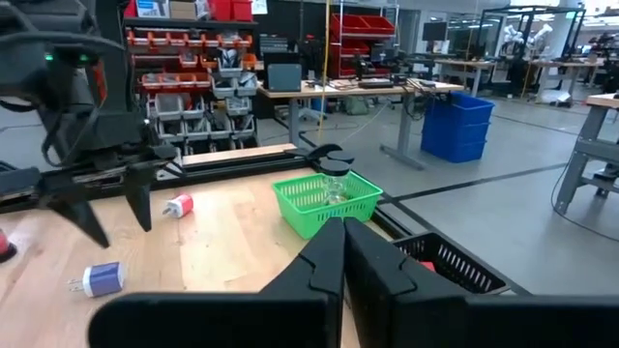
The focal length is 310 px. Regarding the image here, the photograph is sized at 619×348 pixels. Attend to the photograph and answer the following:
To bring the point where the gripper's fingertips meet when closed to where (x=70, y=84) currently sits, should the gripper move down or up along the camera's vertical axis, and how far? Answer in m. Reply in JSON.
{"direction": "up", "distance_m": 0.113}

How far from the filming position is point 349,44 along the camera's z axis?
447.5 cm

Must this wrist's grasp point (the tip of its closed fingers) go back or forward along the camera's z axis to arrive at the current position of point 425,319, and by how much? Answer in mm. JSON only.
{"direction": "back", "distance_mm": 64}

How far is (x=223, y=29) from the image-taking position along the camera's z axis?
200.1 cm

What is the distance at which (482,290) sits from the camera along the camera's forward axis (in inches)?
13.40

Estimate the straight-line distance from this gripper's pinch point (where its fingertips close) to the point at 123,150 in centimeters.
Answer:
34.2

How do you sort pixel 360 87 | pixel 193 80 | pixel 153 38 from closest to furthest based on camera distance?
pixel 153 38
pixel 193 80
pixel 360 87

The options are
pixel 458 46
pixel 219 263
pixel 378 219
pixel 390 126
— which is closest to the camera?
pixel 219 263

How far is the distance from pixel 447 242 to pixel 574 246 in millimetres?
2085

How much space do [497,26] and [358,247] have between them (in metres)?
6.27

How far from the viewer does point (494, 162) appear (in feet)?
10.27

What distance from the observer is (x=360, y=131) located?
160.58 inches

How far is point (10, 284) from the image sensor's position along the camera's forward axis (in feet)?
1.25

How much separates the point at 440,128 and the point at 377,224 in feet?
9.69

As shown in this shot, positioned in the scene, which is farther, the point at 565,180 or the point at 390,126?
the point at 390,126

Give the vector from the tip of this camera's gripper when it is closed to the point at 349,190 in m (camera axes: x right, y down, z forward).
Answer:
(0.058, 0.009, 0.442)

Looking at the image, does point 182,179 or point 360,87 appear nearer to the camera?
point 182,179

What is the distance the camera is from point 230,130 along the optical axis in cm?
224.7

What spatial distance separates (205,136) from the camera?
217.4 cm

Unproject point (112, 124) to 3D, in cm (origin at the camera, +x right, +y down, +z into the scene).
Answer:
(-20.3, -5.3, 31.8)

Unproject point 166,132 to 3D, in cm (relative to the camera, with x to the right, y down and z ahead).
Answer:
(-97.5, -28.8, 210.8)

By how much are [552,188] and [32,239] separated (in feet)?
10.70

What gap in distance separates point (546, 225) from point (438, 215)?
2.295 ft

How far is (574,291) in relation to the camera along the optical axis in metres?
1.53

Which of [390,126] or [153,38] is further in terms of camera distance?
[390,126]

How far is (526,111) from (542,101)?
61.3 centimetres

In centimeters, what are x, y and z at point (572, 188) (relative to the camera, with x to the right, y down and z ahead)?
(185.9, 9.7, 220.0)
